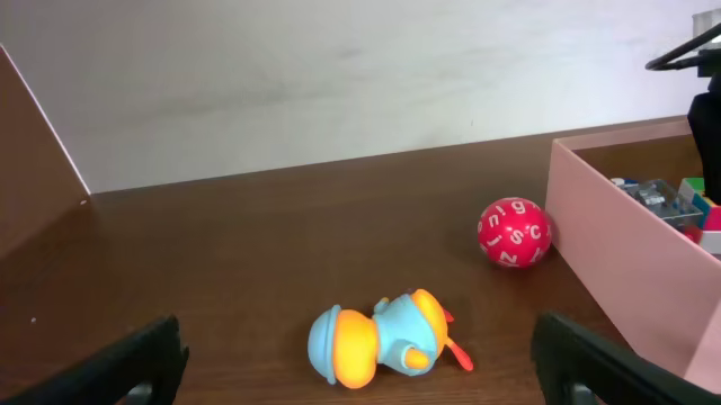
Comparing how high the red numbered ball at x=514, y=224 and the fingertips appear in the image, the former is higher.
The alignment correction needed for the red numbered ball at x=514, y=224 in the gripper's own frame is 13.3 centimetres to the right and 8.4 centimetres down.
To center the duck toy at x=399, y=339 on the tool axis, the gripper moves 2.6 centimetres to the right and 12.0 centimetres down.
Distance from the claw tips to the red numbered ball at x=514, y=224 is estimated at 26.0 centimetres.
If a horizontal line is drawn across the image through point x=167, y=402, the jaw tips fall above it.
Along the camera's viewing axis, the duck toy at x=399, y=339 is 24.9 centimetres out.
